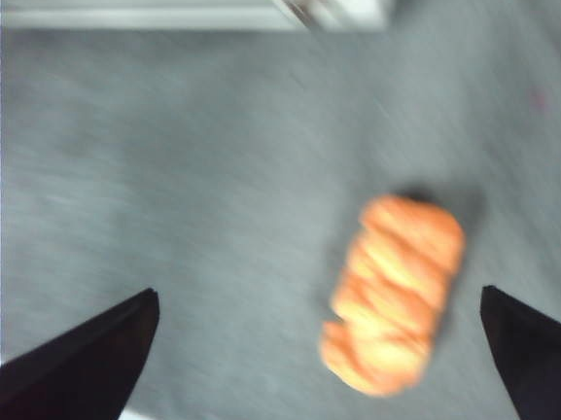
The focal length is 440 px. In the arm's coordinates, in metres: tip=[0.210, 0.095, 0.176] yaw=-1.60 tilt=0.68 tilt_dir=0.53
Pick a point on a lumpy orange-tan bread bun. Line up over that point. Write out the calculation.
Lumpy orange-tan bread bun: at (403, 262)
Spot straight below the gripper: (409, 292)
Gap right in the picture ≈ -0.003 m
Gap up in the picture ≈ 0.016 m
Picture right, in the arm's axes = (cos(yaw), sin(yaw)) = (cos(-1.60), sin(-1.60)) = (-0.029, -1.000)
Picture up, in the arm's axes = (-sin(yaw), cos(yaw)) = (1.000, -0.029)
Move = gap right × picture right + gap up × picture up = -0.003 × (-0.029, -1.000) + 0.016 × (1.000, -0.029) = (0.016, 0.003) m
New position = tip + move = (0.210, 0.095) + (0.016, 0.003) = (0.226, 0.098) m
Distance to move = √(0.016² + 0.003²) = 0.016 m
Already lined up (within 0.02 m)? 0.016 < 0.02, so yes
